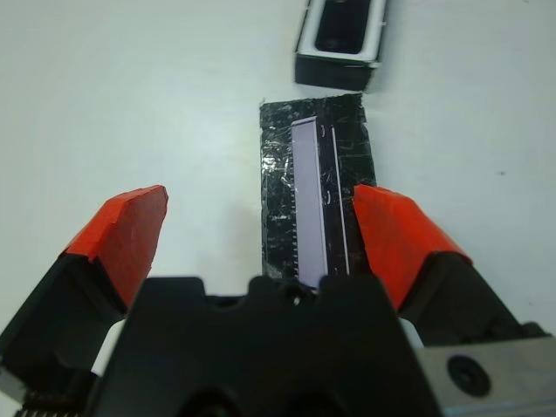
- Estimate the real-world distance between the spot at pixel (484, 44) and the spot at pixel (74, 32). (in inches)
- around 11 in
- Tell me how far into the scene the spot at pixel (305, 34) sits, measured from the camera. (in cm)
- around 16 cm
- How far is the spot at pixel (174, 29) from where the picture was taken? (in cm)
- around 19 cm
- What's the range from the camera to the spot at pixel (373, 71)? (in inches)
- around 6 in
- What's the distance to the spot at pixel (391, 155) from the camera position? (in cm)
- around 15 cm
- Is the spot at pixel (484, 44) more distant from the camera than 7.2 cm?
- yes
